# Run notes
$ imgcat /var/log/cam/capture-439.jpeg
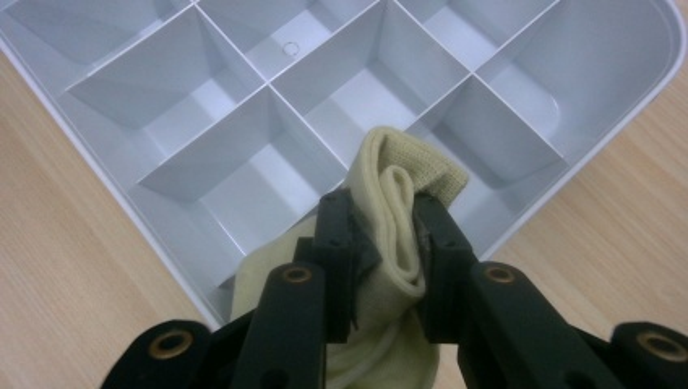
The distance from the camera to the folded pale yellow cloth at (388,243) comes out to 0.083m.
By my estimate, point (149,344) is 0.056m from the camera.
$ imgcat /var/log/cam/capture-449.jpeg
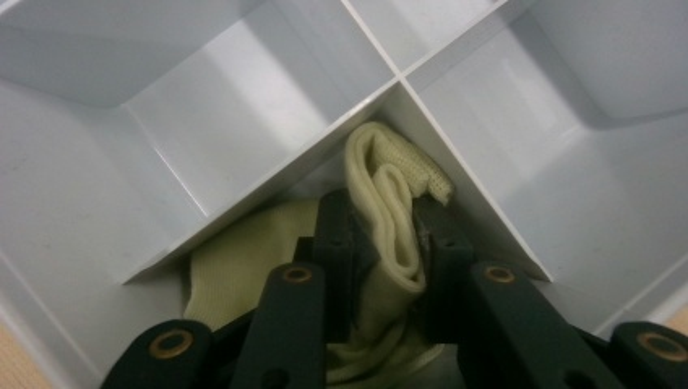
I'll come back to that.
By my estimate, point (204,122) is 0.133m from the camera.
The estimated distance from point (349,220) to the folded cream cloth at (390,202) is 0.011m.
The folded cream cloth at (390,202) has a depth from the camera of 0.089m.
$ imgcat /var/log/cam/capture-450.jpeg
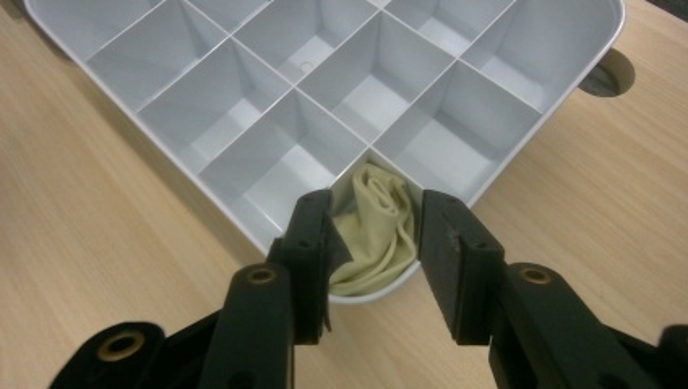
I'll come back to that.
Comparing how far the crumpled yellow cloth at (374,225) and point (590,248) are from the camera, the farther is point (590,248).
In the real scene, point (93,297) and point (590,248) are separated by 0.330m, point to point.
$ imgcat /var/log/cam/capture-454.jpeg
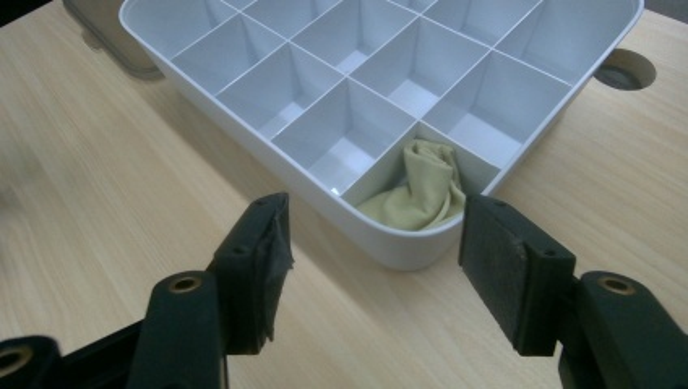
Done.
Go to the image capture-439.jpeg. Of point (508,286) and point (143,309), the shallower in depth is point (508,286).
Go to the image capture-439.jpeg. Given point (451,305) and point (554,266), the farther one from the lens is point (554,266).
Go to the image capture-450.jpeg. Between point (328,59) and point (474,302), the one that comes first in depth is point (474,302).
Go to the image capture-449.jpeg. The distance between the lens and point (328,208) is 0.091m.
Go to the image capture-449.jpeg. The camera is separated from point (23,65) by 0.093m.
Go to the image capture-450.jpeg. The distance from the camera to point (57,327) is 0.232m.
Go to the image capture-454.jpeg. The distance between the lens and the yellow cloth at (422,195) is 0.193m.
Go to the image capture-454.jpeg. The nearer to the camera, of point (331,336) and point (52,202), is point (331,336).
